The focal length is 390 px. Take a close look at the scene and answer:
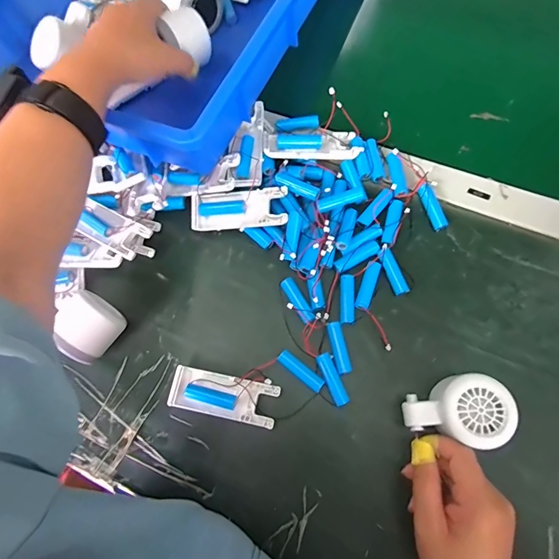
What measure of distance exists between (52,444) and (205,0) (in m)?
0.492

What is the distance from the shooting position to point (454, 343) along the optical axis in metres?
0.379

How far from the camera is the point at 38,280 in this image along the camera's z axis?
0.935 ft

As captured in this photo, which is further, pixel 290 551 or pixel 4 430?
pixel 290 551

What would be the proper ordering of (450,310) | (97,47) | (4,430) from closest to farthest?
1. (4,430)
2. (97,47)
3. (450,310)

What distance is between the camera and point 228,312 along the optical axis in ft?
1.358

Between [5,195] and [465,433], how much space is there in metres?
0.381

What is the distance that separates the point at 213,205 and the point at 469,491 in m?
0.347

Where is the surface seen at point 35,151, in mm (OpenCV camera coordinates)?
(-171, -90, 270)

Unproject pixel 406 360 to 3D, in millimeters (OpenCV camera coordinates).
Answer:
(125, 80, 380)

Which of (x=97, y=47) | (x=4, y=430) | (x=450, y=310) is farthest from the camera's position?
(x=450, y=310)

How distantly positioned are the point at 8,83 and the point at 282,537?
43.9 centimetres

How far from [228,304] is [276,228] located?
0.319 ft

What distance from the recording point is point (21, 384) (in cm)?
21.7

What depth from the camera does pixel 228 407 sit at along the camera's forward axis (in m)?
0.373

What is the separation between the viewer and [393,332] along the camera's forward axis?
38.8 centimetres

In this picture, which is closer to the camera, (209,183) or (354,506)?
(354,506)

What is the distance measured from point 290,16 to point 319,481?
1.555 ft

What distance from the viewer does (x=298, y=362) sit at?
381 millimetres

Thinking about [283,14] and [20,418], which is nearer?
[20,418]

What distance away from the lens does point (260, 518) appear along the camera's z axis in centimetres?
35.0

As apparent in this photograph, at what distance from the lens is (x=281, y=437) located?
14.74 inches

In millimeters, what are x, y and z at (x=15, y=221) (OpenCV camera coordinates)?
(-179, -39, 261)
